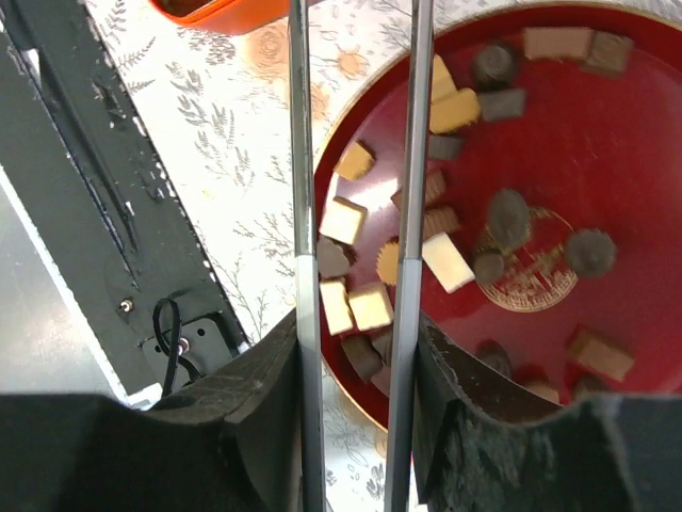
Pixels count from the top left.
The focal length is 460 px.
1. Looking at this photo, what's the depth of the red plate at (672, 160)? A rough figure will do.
272mm
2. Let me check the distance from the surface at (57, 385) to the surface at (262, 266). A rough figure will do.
215mm
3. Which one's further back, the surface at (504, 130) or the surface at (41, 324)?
the surface at (41, 324)
